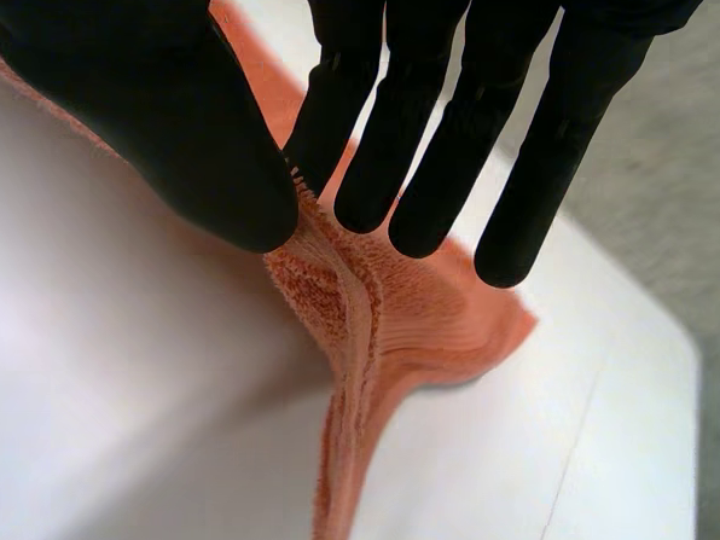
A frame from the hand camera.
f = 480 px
Which one is closer up, the spot at pixel (x=1, y=414) or the spot at pixel (x=611, y=494)?
the spot at pixel (x=1, y=414)

Which one's further back, the spot at pixel (x=551, y=231) or the spot at pixel (x=207, y=261)?
the spot at pixel (x=551, y=231)

Find the depth of the spot at pixel (x=451, y=372).
~35.7 cm

